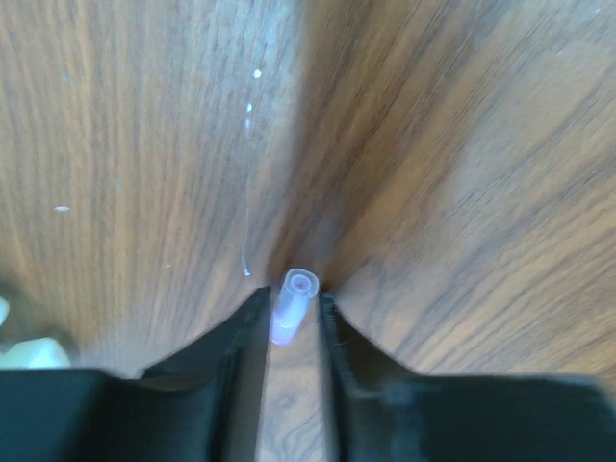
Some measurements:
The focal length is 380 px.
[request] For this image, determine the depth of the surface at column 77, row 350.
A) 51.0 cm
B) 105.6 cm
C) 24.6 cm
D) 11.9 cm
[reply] C
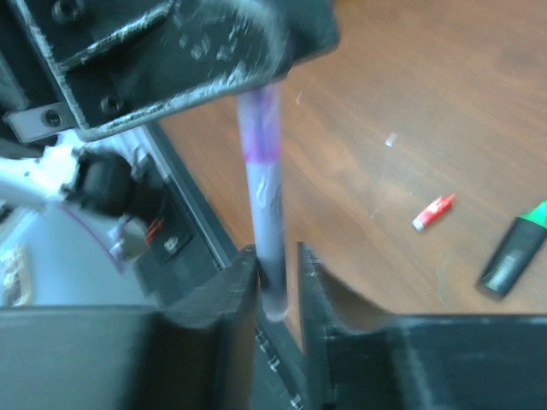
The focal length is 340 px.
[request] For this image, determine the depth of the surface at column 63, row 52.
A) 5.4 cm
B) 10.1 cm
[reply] B
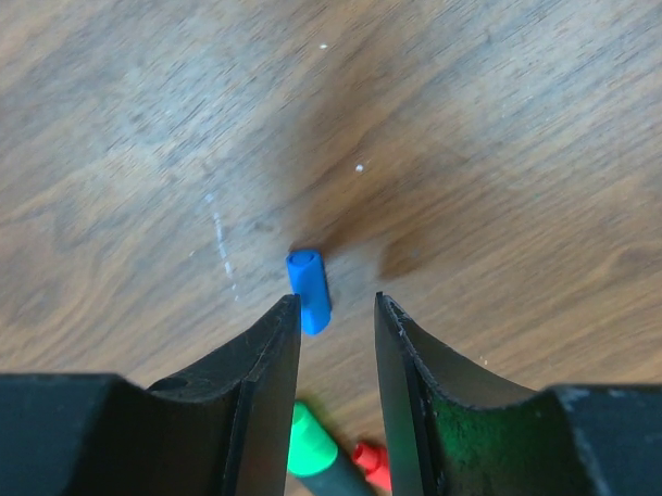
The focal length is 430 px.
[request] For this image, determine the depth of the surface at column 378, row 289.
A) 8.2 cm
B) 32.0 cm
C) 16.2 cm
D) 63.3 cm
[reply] C
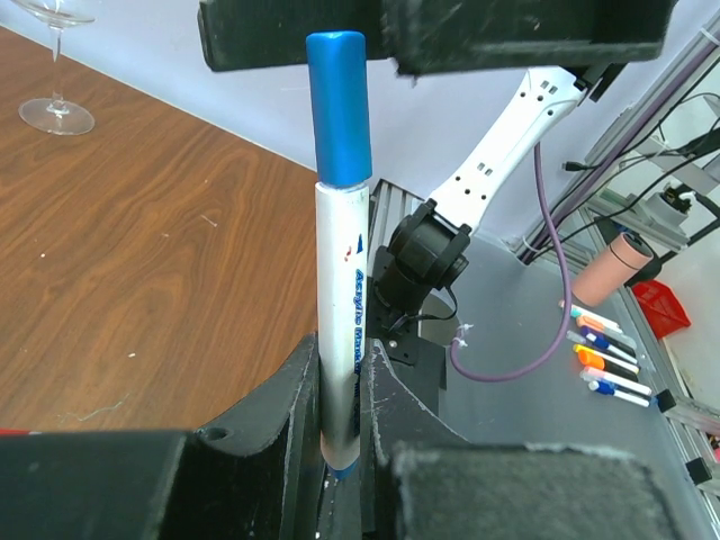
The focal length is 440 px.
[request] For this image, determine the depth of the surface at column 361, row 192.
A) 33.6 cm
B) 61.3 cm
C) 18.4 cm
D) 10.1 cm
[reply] D
